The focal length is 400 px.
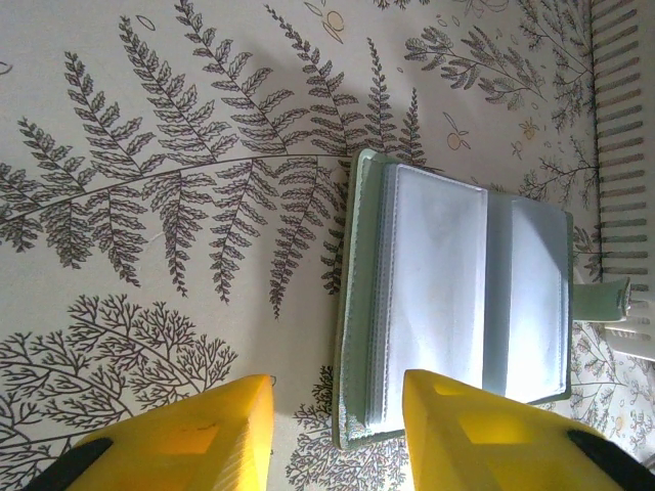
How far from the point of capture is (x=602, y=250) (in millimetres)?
254

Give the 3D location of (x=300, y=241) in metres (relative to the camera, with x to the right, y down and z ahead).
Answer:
(-0.010, -0.001, 0.136)

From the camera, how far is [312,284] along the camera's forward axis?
13.8 cm

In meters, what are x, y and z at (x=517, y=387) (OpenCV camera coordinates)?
(0.085, 0.064, 0.181)

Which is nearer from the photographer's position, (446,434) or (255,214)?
(446,434)

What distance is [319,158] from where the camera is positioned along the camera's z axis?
14.1 cm

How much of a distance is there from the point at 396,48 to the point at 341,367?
0.421ft

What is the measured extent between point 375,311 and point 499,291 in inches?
2.77

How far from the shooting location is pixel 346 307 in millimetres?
134

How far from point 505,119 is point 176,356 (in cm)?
18.8

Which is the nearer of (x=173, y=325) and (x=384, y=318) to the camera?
(x=173, y=325)

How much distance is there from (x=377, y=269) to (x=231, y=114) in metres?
0.070

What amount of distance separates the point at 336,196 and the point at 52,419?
4.09 inches

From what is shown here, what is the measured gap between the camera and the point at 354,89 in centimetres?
15.1

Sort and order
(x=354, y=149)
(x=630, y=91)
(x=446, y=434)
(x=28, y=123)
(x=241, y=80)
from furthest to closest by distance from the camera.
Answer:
(x=630, y=91) → (x=354, y=149) → (x=241, y=80) → (x=28, y=123) → (x=446, y=434)

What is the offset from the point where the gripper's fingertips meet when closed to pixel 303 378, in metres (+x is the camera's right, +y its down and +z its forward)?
(-0.011, 0.010, 0.040)

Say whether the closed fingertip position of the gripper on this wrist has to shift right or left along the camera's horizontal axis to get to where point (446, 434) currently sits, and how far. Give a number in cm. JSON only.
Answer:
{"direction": "right", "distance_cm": 1.7}

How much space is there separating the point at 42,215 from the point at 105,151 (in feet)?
0.073

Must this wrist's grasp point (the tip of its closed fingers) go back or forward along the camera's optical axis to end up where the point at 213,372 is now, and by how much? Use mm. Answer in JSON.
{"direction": "forward", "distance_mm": 24}

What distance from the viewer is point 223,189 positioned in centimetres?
12.2

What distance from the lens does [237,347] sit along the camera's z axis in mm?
122

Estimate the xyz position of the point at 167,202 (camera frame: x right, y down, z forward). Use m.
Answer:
(-0.046, -0.013, 0.113)

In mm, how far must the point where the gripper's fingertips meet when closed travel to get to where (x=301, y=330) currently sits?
43

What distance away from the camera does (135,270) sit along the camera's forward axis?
0.107m

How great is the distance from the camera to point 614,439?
10.14 inches

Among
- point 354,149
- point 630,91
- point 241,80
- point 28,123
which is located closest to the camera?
point 28,123

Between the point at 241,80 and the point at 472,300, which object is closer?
the point at 241,80
